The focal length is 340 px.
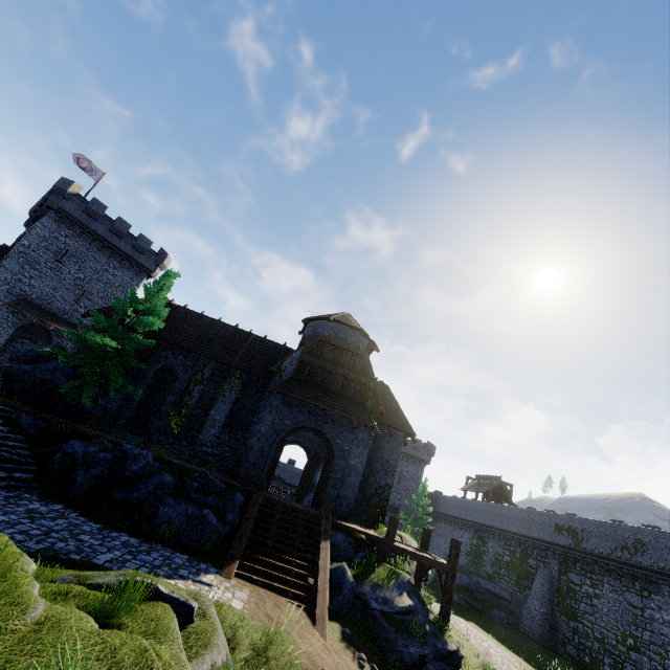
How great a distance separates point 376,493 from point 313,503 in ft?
15.7

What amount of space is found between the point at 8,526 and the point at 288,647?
7273 mm

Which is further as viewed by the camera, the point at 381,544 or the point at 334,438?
the point at 334,438

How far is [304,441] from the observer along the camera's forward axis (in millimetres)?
28844

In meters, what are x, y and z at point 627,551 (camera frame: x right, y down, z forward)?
(21.52, 15.90, 24.64)

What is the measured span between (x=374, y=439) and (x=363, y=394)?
3980mm

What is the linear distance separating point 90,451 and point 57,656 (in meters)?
10.8

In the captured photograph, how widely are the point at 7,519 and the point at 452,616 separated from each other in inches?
1145

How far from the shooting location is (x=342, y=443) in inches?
715

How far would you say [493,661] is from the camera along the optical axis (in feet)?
59.9

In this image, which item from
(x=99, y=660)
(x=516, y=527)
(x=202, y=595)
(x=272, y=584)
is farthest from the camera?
(x=516, y=527)

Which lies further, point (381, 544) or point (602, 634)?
point (602, 634)

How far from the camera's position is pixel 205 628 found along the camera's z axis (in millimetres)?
6324

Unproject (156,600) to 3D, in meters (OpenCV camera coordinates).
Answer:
(-3.30, 4.90, 6.19)

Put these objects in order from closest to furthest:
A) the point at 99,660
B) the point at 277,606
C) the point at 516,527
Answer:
the point at 99,660, the point at 277,606, the point at 516,527

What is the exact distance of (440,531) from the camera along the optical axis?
165 ft

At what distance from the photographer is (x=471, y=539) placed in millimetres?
42688

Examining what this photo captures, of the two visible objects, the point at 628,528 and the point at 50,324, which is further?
the point at 50,324

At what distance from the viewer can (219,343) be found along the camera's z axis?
73.1ft

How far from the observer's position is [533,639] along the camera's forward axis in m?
28.0

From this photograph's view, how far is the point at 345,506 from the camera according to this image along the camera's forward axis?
17.0 metres

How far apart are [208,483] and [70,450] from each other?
5013mm

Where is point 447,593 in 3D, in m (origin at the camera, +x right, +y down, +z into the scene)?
(4.74, 10.87, 14.11)
